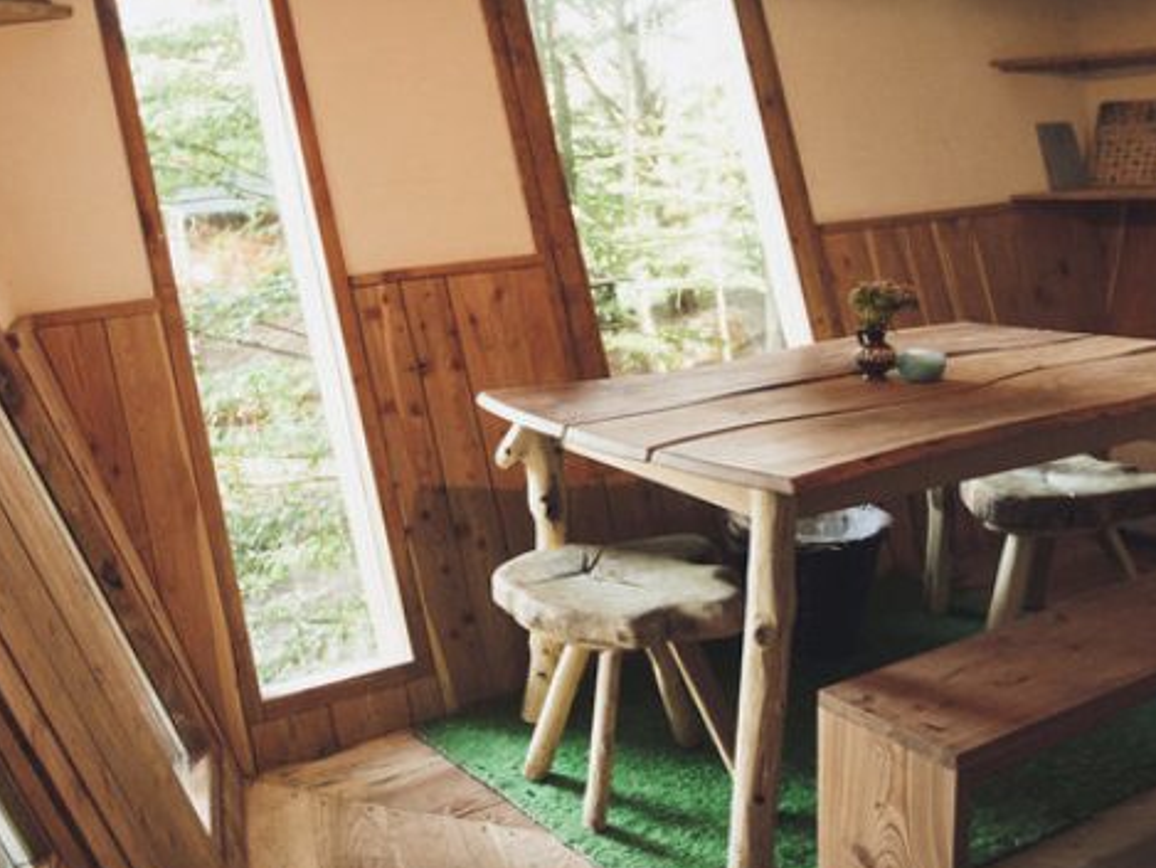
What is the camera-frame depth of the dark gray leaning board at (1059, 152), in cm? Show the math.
Edges: (1054, 120), (1070, 191)
Real size across the view ~ 27.3 cm
Apparent size = sqrt((1070 - 1054)**2 + (191 - 120)**2) = 73 px
Focal length ~ 1050 px
Distance = focal length * real size / apparent size = 1050 * 27.3 / 73 = 392.7 cm
